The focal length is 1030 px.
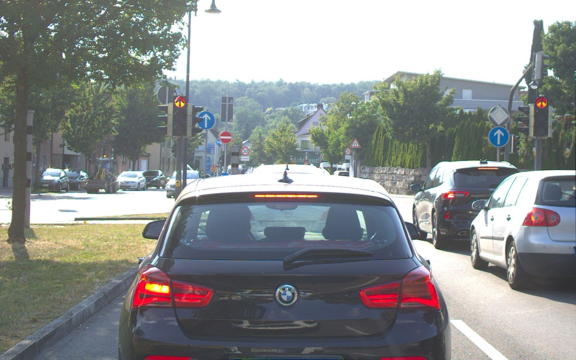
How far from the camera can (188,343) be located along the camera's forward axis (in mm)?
4834

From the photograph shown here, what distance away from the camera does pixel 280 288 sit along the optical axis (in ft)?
16.0

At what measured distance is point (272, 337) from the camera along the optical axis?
4902 millimetres

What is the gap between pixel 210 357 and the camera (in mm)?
4897

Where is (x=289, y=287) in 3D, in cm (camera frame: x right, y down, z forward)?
(2, 53, 493)

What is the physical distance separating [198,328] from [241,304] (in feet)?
0.79

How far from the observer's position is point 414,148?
2757 inches

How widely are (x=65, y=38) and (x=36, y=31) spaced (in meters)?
0.61

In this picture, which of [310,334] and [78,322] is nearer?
[310,334]

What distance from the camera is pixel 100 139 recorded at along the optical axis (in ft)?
253

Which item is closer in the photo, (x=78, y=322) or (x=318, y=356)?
(x=318, y=356)

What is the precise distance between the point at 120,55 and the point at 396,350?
1199 centimetres

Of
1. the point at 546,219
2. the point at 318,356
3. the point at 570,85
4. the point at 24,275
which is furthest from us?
the point at 570,85

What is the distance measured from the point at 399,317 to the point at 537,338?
15.4 feet

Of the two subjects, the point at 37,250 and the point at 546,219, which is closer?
the point at 546,219

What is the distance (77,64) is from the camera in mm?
15597

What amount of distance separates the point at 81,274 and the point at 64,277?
422mm

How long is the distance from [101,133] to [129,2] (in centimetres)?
6127

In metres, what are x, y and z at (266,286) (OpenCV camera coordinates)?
(-0.10, 0.53, 4.93)

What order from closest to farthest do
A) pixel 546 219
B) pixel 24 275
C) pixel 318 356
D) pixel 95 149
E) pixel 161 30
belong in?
pixel 318 356 < pixel 546 219 < pixel 24 275 < pixel 161 30 < pixel 95 149

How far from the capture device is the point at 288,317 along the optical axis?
487 cm

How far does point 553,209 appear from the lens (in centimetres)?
1207

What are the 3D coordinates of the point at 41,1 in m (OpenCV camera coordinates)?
(-3.54, -2.53, 14.92)
